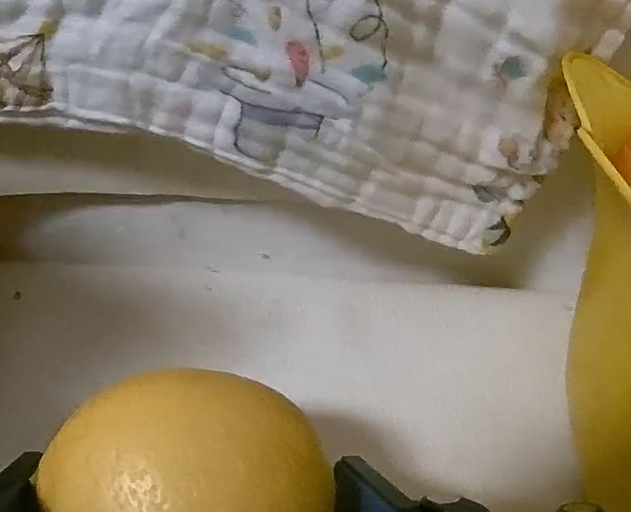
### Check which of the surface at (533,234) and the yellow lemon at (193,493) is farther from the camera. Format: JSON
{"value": "surface at (533,234)"}

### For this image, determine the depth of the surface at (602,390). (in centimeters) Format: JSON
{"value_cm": 14.7}

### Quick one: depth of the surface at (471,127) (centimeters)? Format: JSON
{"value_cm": 18.1}

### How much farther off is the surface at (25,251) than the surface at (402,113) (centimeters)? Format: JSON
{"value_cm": 4.6}

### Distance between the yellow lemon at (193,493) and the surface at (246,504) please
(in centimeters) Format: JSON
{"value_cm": 0.9}

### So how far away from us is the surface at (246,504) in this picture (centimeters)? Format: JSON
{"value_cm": 9.9}

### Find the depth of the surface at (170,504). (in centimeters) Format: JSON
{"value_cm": 9.6}

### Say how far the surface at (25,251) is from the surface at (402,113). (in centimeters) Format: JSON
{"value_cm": 14.7}

